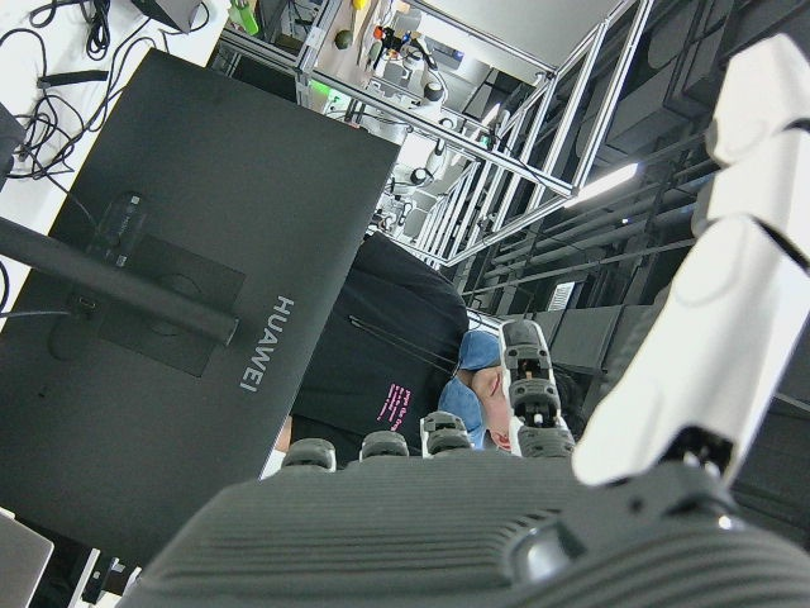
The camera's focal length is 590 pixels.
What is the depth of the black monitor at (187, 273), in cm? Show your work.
Actual size ~ 52.1 cm
Edge pixels: (72, 537), (266, 94)
Apparent size = sqrt((266 - 72)**2 + (537 - 94)**2) = 484 px
Distance from the camera = focal length * actual size / apparent size = 590 * 52.1 / 484 = 63.5 cm
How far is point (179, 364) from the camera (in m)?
0.624
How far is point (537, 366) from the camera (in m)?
0.217
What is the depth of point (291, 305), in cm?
64.3
